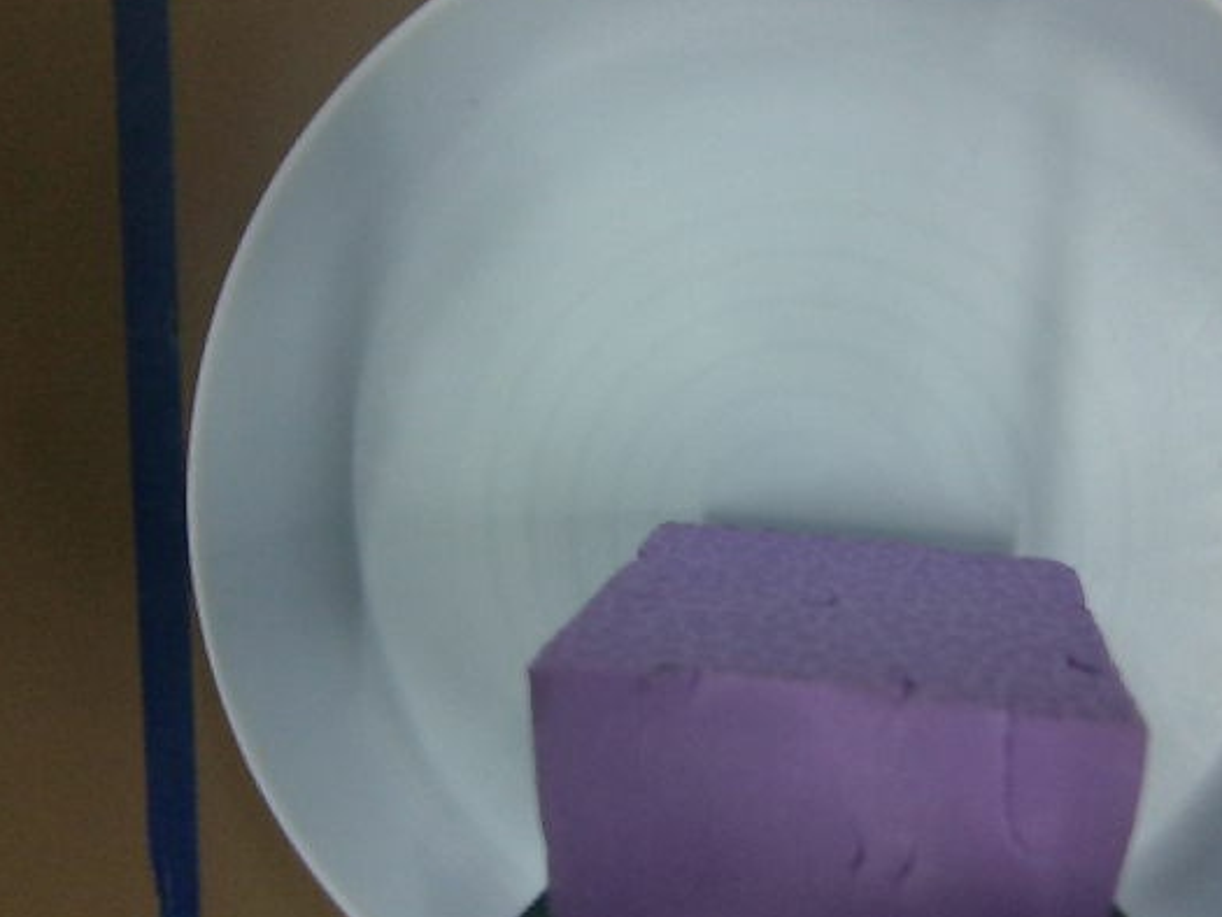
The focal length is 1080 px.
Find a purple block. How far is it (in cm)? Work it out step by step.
Pixel: (836, 839)
Edges: (538, 784), (1141, 784)
Size in the image = 1141 - 538 = 603 px
Actual size ≈ 6.3 cm
Depth = focal length * actual size / size in the image = 1080 * 6.3 / 603 = 11.3 cm
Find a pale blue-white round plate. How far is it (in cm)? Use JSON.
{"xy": [676, 280], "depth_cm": 16.9}
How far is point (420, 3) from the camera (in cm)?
17.0
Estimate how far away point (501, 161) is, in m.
0.165
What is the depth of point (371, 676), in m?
0.181
